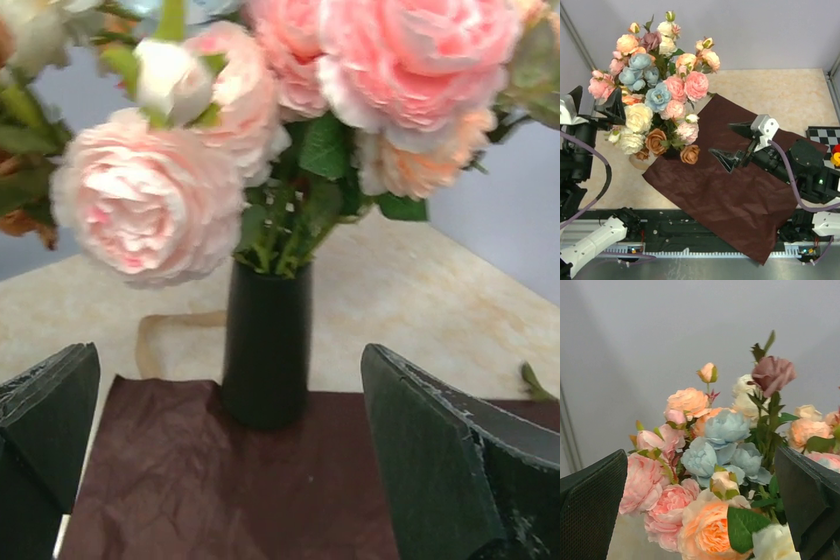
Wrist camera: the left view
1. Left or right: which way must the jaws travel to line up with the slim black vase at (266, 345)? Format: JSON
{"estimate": "right"}
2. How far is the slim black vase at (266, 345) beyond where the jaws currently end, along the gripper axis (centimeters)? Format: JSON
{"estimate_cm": 18.2}
